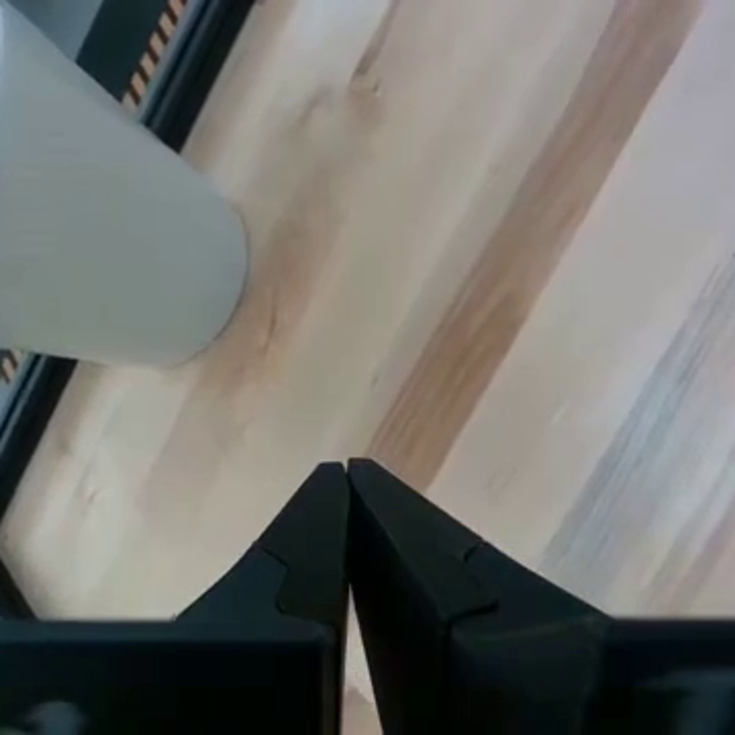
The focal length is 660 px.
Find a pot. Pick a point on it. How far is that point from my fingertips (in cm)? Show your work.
Where the fingertips would meet: pixel (341, 489), depth ≈ 11.0 cm
Pot: pixel (84, 262), depth ≈ 23.8 cm
Forward = object depth − fingertip depth = 23.8 − 11.0 = 12.8 cm
Right of the fingertips ≈ -8.0 cm
Down from the fingertips ≈ -5.9 cm
Straight-line distance = √(forward² + right² + down²) = √(12.8² + (-8.0)² + (-5.9)²) = 16.2 cm
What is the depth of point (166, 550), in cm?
30.4
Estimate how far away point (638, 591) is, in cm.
18.6
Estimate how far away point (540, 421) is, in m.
0.214
